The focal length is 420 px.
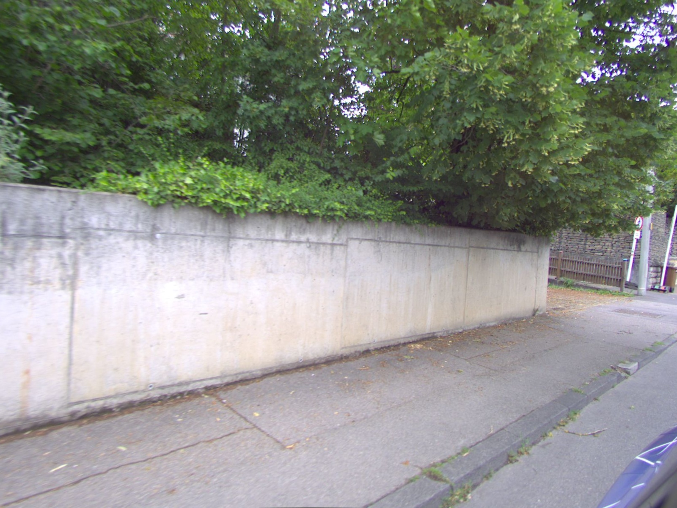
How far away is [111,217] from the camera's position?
297cm

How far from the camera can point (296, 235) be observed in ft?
13.8

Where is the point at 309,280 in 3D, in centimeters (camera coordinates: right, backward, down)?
(-31, -435, 27)

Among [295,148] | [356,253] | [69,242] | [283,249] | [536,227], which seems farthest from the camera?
[536,227]

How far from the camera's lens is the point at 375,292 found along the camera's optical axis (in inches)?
200

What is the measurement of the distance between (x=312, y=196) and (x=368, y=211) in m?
0.77

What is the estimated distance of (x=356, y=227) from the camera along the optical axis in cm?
481

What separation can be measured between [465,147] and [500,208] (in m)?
1.26

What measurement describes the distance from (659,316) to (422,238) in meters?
7.38

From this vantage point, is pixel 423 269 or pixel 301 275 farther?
pixel 423 269

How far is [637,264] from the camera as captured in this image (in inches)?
625

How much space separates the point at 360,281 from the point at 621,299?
1104 centimetres

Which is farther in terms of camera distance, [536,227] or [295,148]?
[536,227]

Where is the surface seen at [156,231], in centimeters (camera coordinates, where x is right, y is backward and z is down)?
(-143, -320, -17)

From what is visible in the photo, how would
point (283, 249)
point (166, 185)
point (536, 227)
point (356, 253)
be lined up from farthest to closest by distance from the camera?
point (536, 227) → point (356, 253) → point (283, 249) → point (166, 185)

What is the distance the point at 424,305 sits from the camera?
5.86 m

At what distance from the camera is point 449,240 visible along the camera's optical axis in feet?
20.2

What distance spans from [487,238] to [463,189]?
1047mm

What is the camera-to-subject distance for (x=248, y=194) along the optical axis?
3703mm

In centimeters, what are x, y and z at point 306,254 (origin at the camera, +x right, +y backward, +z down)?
(-34, -429, 0)

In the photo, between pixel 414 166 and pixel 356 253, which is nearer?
pixel 356 253

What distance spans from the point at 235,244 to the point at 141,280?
88cm

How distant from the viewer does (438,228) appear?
6.00 m
